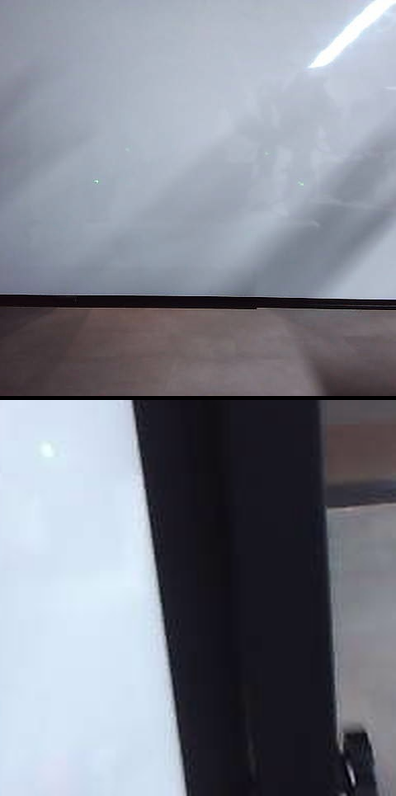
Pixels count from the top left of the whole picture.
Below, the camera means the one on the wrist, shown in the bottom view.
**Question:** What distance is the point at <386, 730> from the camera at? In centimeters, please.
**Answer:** It's 167.6 cm away.

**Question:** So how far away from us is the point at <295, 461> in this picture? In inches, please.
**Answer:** The point at <295, 461> sits about 7.3 in away.

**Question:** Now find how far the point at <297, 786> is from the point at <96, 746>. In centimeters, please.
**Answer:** I get 4.9 cm.

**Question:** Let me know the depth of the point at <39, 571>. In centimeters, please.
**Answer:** Its depth is about 20.9 cm.

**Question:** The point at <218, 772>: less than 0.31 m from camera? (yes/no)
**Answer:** Yes.

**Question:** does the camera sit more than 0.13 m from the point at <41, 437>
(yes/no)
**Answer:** Yes.

